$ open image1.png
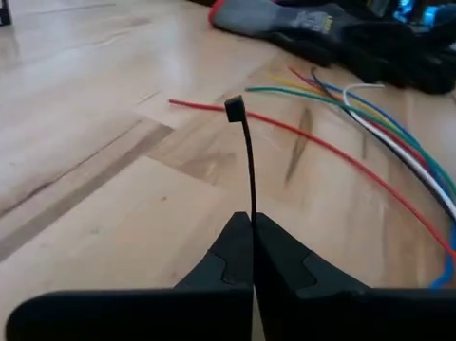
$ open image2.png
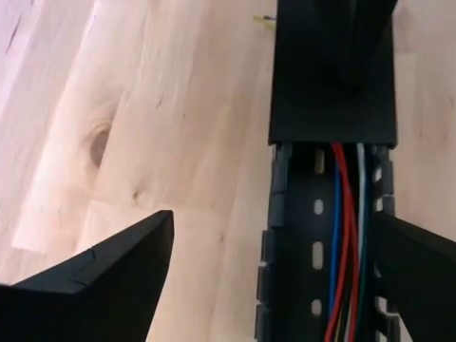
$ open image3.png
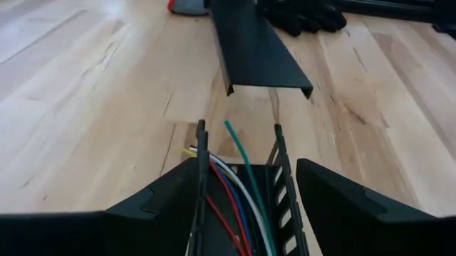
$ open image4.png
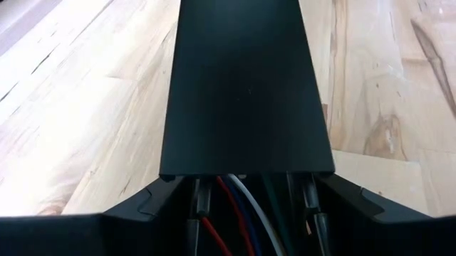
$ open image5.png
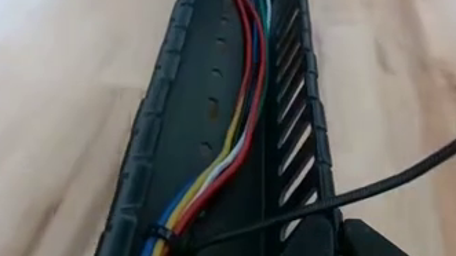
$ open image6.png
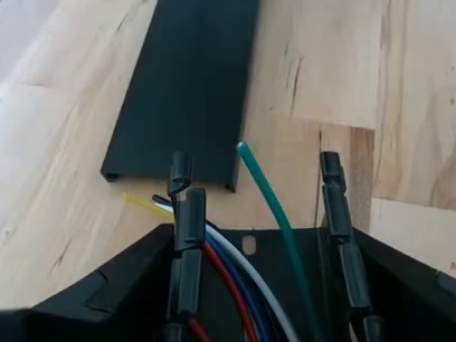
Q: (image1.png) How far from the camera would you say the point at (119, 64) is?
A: approximately 23.7 cm
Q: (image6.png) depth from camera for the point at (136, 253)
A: approximately 8.3 cm
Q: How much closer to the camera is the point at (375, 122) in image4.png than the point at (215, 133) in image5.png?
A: 5.9 cm
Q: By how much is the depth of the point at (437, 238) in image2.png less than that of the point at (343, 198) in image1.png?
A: 7.9 cm
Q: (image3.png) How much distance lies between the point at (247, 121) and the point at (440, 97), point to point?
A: approximately 24.4 cm
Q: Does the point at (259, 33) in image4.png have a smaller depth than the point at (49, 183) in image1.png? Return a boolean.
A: true
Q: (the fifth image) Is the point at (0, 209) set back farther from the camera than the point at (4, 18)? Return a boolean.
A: false
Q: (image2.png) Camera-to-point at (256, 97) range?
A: approximately 18.0 cm
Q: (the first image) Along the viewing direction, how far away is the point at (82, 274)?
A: approximately 10.1 cm
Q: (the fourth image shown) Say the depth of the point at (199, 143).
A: approximately 7.2 cm
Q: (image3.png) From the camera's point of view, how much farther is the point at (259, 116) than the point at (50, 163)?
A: approximately 5.3 cm
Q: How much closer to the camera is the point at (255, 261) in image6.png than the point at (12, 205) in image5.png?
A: 8.4 cm
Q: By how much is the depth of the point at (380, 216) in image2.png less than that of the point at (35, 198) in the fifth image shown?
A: 9.7 cm
